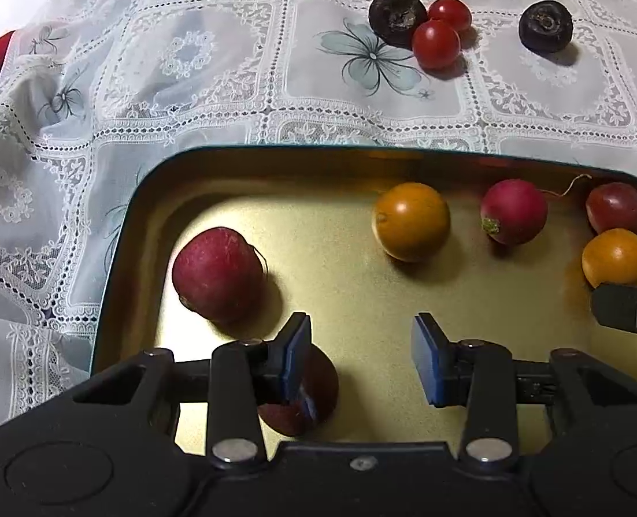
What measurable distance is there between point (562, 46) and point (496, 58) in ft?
0.186

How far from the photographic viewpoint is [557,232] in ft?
0.735

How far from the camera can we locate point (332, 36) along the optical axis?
270mm

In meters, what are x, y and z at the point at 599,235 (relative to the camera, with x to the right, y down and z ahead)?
(0.159, -0.010, 0.206)

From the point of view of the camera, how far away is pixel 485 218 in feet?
0.698

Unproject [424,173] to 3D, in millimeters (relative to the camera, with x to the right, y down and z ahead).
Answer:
(57, -46, 221)

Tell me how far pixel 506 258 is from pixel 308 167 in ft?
0.393

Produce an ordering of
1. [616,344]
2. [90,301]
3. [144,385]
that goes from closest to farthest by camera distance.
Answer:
[144,385]
[616,344]
[90,301]

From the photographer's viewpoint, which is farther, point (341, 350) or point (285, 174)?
point (285, 174)

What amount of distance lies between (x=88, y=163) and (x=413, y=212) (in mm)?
228

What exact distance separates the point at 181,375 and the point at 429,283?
15.0 centimetres

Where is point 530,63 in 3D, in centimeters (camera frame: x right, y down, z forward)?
(15.5, -14.4, 26.4)

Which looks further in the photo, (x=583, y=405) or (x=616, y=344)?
(x=616, y=344)

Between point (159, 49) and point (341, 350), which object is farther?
point (159, 49)

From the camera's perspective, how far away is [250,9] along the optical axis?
289 mm

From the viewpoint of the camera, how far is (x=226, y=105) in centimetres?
25.1

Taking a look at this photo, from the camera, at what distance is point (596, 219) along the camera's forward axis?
0.214m

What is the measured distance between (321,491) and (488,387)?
44 mm

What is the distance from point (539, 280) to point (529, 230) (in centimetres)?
3.2

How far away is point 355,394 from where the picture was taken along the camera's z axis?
0.197m

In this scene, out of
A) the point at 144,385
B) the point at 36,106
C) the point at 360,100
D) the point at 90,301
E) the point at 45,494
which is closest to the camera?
the point at 45,494

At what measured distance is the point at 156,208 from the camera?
222 millimetres

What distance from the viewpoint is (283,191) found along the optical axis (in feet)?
0.773
